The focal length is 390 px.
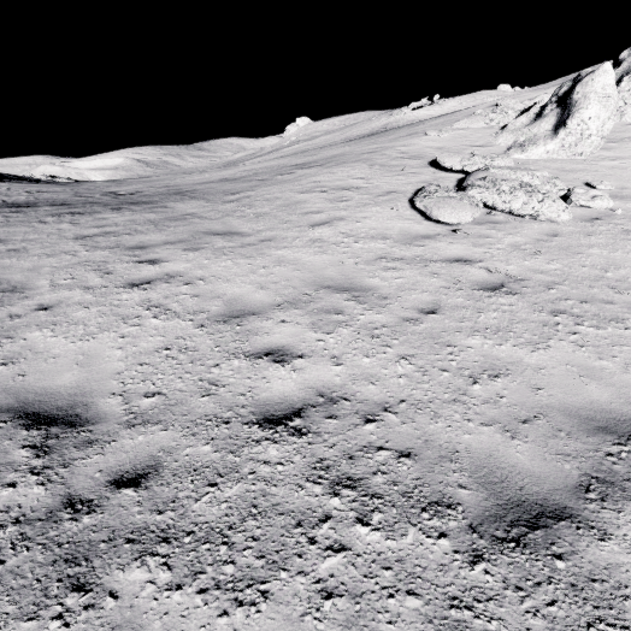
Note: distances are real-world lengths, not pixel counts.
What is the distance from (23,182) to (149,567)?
3231cm

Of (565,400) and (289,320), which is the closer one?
(565,400)

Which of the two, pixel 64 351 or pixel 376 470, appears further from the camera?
pixel 64 351

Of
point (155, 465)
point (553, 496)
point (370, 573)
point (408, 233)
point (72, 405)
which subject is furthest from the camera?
point (408, 233)

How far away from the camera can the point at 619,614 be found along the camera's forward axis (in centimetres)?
223

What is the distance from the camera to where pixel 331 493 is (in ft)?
9.99

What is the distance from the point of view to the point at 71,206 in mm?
13709

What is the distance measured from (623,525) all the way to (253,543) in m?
2.63

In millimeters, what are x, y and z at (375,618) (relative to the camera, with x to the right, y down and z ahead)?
(354, 1788, 2272)

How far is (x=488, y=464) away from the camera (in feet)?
10.6

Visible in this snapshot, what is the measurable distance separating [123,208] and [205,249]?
6.62 m

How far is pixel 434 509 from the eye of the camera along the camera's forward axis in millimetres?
2874

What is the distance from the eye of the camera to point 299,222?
9.16 m

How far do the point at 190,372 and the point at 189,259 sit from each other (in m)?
3.60

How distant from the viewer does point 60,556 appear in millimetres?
2690

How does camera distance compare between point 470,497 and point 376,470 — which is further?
point 376,470

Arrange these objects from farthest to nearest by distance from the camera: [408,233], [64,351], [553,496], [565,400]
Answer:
[408,233] > [64,351] > [565,400] > [553,496]

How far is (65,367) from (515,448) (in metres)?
5.00

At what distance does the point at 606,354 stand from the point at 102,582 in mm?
5354

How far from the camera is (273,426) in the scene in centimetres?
373

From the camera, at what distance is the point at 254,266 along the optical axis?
23.1 ft

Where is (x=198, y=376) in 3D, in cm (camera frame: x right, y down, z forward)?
(-135, 70, 447)

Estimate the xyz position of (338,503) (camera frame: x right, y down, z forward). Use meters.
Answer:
(0.18, 1.44, 2.96)
